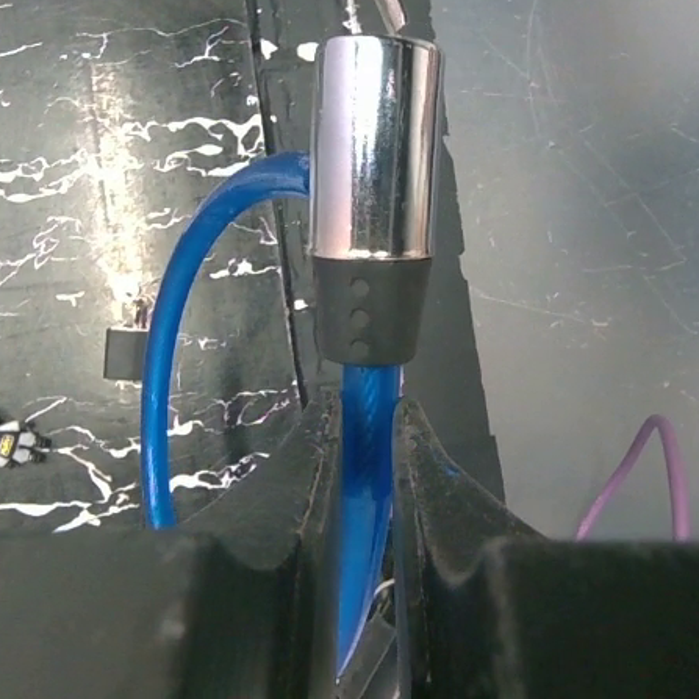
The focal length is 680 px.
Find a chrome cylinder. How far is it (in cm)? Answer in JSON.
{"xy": [377, 74], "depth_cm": 11.9}
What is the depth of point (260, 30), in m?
0.443
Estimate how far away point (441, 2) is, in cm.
45.8
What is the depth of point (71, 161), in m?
0.421
